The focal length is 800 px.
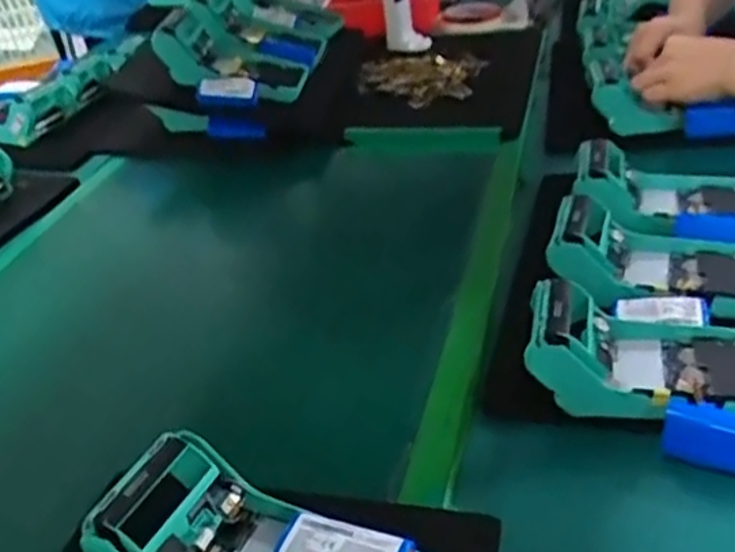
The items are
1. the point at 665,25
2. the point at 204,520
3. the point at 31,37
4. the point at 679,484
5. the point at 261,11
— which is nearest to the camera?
the point at 204,520

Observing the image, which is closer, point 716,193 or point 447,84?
point 716,193

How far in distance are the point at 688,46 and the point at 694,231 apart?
0.881ft

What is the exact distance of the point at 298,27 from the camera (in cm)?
108.6

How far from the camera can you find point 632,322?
0.56m

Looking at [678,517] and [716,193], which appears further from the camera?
[716,193]

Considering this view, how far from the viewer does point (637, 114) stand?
2.786ft

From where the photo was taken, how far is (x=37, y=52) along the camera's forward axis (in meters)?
2.10

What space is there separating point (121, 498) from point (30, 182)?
692 millimetres

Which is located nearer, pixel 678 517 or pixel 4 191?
pixel 678 517

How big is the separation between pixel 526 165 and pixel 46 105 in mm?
661

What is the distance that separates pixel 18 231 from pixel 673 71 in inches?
28.18

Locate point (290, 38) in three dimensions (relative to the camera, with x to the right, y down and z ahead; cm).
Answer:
(-10.1, -30.9, 104.8)

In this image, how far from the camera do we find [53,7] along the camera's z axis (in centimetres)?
165.0

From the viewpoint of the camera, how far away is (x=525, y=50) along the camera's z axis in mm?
1122

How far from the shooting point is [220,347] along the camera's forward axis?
0.96 m

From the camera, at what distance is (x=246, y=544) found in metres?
0.44

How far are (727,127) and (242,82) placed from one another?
20.81 inches

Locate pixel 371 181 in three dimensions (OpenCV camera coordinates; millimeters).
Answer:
(5, -109, 928)

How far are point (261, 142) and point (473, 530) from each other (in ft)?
2.00

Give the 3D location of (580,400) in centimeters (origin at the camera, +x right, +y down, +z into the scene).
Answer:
(13.7, 8.0, 51.1)

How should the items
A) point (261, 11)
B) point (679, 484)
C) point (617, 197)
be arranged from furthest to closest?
point (261, 11)
point (617, 197)
point (679, 484)

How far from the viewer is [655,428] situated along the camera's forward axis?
0.51m
